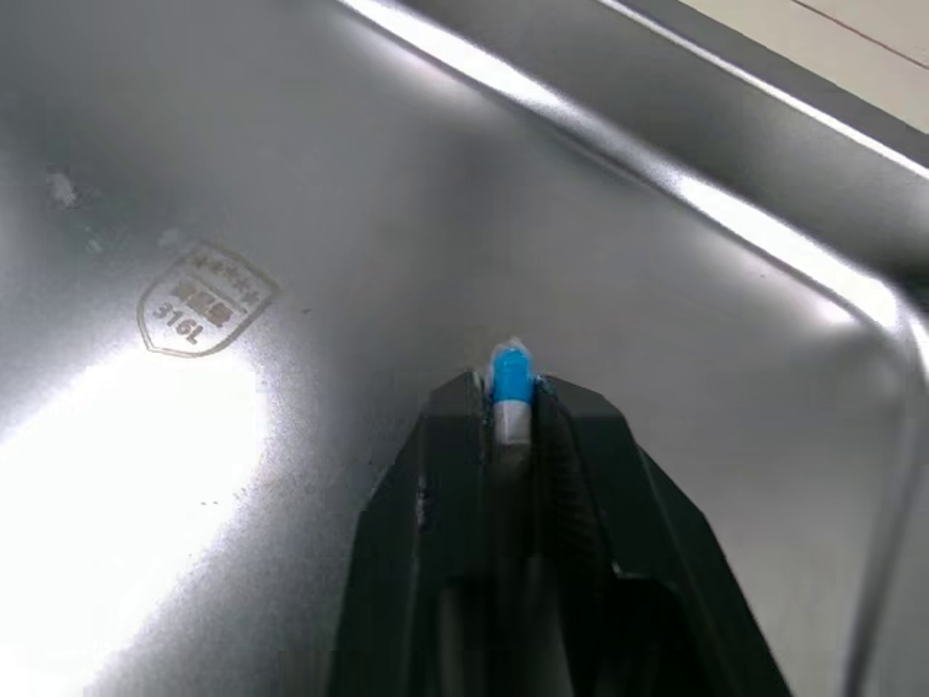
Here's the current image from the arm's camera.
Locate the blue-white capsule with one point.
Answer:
(x=508, y=378)
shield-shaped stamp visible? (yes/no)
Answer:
yes
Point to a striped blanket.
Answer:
not visible
